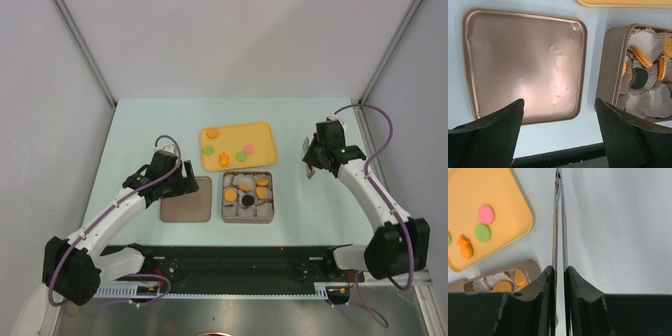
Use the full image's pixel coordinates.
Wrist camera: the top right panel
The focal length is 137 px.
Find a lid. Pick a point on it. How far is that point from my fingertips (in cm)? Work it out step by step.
Where the fingertips would meet: at (559, 101), depth ≈ 14.9 cm
Lid: at (518, 59), depth ≈ 22.0 cm
Forward = object depth − fingertip depth = 22.0 − 14.9 = 7.1 cm
Right of the fingertips ≈ -6.7 cm
Down from the fingertips ≈ -5.9 cm
Distance = √(forward² + right² + down²) = √(7.1² + (-6.7)² + (-5.9)²) = 11.4 cm
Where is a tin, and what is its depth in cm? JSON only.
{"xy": [605, 70], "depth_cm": 25.7}
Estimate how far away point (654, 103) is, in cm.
33.0
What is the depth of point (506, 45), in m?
0.21
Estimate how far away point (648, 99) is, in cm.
30.5
